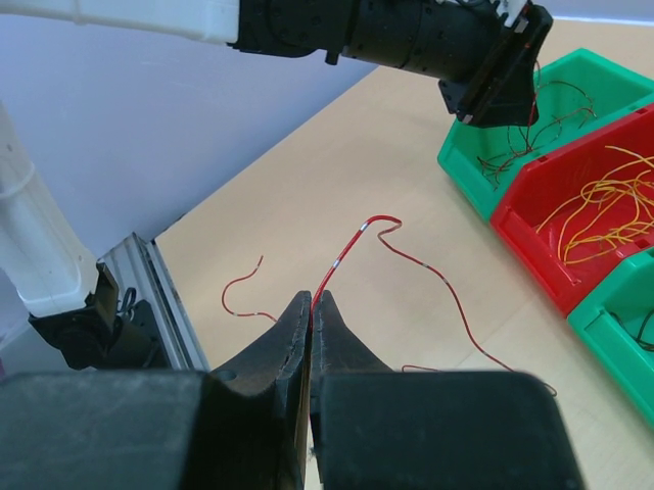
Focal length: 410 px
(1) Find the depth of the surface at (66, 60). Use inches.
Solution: 21.8 inches
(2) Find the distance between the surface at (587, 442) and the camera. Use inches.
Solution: 10.9 inches
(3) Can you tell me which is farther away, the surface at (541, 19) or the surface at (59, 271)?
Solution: the surface at (59, 271)
